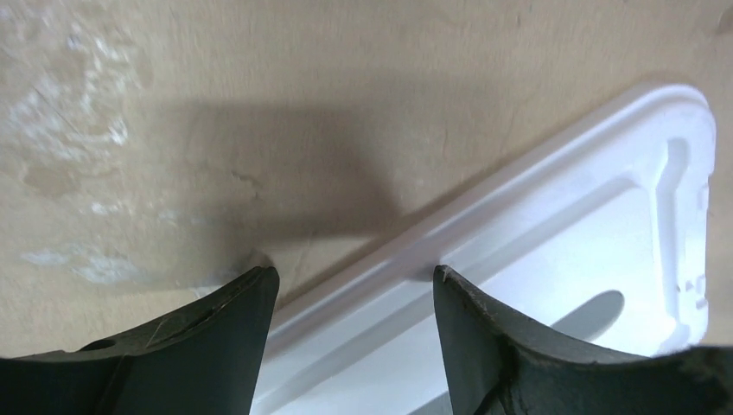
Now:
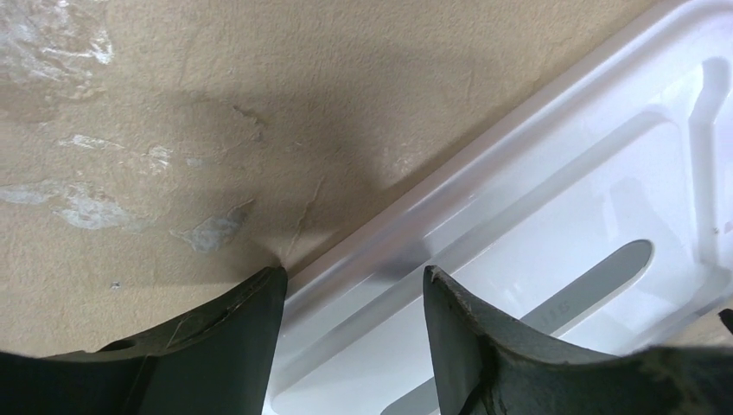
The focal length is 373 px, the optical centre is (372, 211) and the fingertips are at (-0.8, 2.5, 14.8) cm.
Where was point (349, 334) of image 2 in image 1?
[345, 358]
